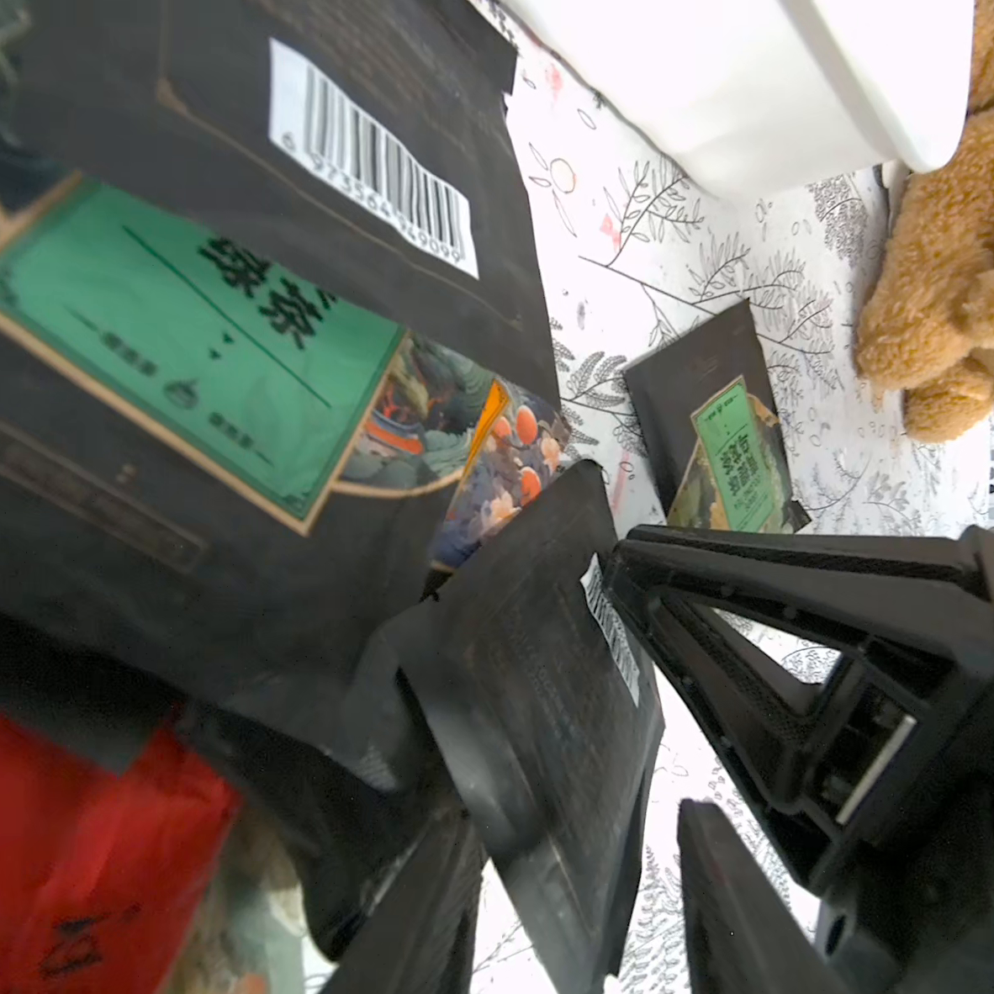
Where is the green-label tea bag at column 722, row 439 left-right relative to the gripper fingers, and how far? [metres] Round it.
right: 0.05

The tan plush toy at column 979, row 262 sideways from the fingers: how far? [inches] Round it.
right: 7

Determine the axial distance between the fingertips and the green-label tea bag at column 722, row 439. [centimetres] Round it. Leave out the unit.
12

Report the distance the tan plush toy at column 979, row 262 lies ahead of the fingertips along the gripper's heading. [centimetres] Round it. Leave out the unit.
22

